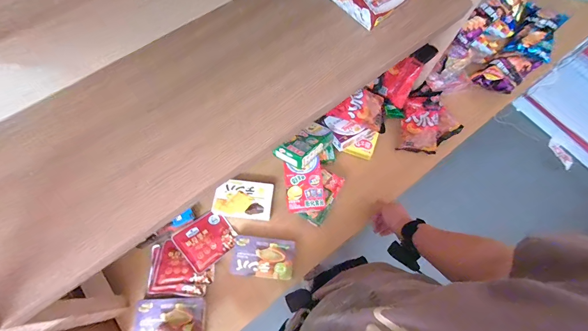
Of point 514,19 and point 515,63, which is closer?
point 515,63

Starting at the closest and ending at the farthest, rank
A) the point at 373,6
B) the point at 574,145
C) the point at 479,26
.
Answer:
the point at 373,6
the point at 479,26
the point at 574,145

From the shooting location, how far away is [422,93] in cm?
87.8

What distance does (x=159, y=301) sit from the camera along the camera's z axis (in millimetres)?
675

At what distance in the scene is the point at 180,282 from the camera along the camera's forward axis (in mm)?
675

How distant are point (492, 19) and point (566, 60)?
3.483ft

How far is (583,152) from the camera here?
1.72 metres

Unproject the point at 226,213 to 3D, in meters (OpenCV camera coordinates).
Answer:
(-0.172, 0.123, 0.756)

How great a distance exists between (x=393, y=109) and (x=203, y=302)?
688 mm

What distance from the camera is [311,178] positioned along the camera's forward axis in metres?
0.73

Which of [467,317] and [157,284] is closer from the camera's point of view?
[467,317]

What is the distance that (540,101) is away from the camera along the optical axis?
5.831ft

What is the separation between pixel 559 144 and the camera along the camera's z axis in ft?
5.81

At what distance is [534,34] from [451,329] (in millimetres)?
1161

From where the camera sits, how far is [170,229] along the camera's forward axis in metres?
0.73

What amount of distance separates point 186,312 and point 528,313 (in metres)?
0.64

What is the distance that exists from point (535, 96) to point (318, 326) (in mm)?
2081

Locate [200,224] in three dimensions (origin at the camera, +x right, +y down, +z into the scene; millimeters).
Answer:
(-236, 147, 743)

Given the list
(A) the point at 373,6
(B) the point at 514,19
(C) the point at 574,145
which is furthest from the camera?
(C) the point at 574,145

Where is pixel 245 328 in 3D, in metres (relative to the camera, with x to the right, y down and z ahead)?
(-0.116, 0.387, 0.703)

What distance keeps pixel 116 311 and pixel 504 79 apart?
118.9 centimetres

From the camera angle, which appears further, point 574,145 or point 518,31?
point 574,145

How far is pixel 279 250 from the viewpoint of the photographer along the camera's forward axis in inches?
28.16
